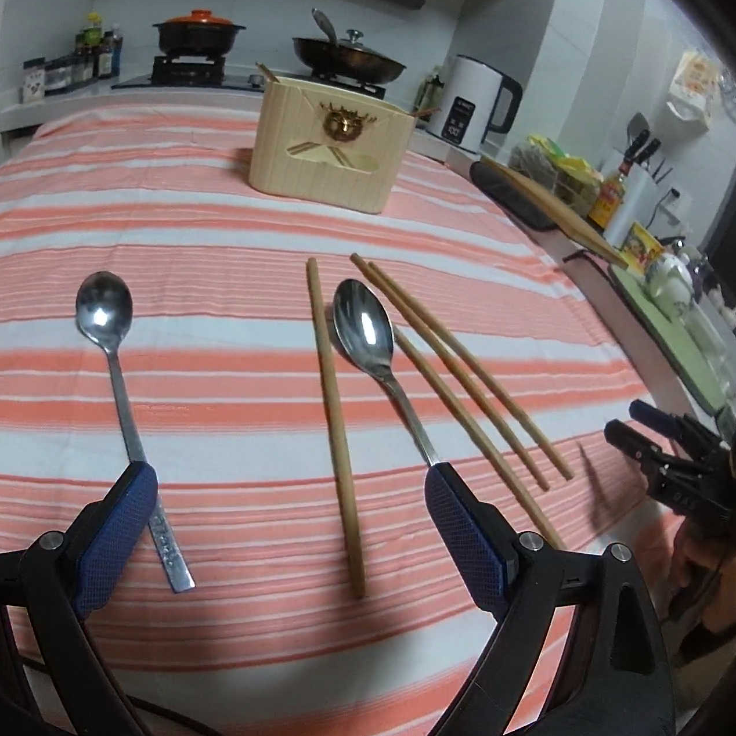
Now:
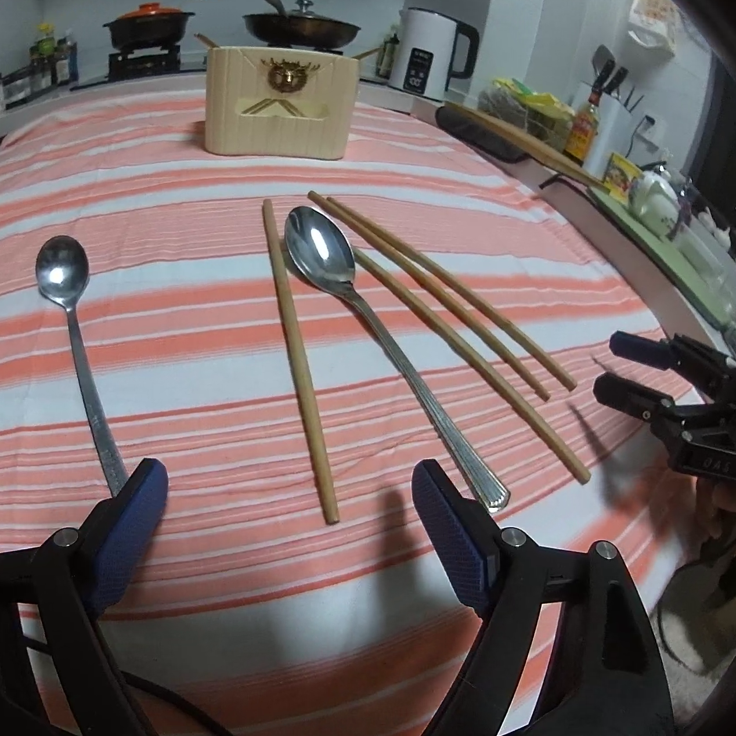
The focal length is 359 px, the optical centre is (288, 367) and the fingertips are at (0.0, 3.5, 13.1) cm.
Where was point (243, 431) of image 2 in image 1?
[286, 510]
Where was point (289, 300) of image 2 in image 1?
[332, 377]
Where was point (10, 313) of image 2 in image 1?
[45, 344]
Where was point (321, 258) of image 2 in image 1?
[364, 337]
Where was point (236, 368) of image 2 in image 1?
[282, 446]
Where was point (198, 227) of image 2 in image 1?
[244, 280]
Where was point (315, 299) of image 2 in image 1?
[355, 379]
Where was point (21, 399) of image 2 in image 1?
[61, 448]
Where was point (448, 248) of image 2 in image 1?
[475, 328]
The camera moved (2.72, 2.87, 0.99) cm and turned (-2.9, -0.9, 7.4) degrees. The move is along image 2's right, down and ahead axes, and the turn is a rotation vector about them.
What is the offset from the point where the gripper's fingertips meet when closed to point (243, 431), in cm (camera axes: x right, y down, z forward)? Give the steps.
Match in image 1: (286, 510)
Lens distortion: small
Corrected for the turn = (286, 510) rotated by (2.9, 0.9, -7.4) degrees = (309, 488)
Disparity in x = 309 − 243 = 66 px
Pixels from centre = 309 − 288 = 21 px
Depth = (focal length × move right − pixels from centre × move ahead) ÷ disparity = (359 × 2.72 − 21 × 0.99) ÷ 66 = (976.48 − 20.79) ÷ 66 = 955.69 ÷ 66 = 14.5 cm
Right of the camera = (x − centre x) × depth ÷ focal length = (243 − 288) × 14.5 ÷ 359 = -1.8 cm
Down from the camera = (y − centre y) × depth ÷ focal length = (431 − 367) × 14.5 ÷ 359 = 2.6 cm
From the fingertips = (right, down, depth) − fingertips = (-1.8, 2.6, 14.5) − (0.0, 3.5, 13.1) = (-1.8, -0.9, 1.4) cm
Between the fingers? no
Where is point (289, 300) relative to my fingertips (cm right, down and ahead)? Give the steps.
Match in image 1: (332, 377)
Lens distortion: small
Corrected for the turn = (332, 377) rotated by (2.9, 0.9, -7.4) degrees = (337, 353)
Disparity in y = 353 − 300 = 53 px
Pixels from centre = 353 − 367 = -14 px
Depth = (focal length × move down − pixels from centre × move ahead) ÷ disparity = (359 × 2.87 − (-14) × 0.99) ÷ 53 = (1030.33 − (-13.86)) ÷ 53 = 1044.19 ÷ 53 = 19.7 cm
Right of the camera = (x − centre x) × depth ÷ focal length = (289 − 288) × 19.7 ÷ 359 = 0.1 cm
Down from the camera = (y − centre y) × depth ÷ focal length = (300 − 367) × 19.7 ÷ 359 = -3.7 cm
From the fingertips = (right, down, depth) − fingertips = (0.1, -3.7, 19.7) − (0.0, 3.5, 13.1) = (0.1, -7.2, 6.6) cm
Between the fingers? no
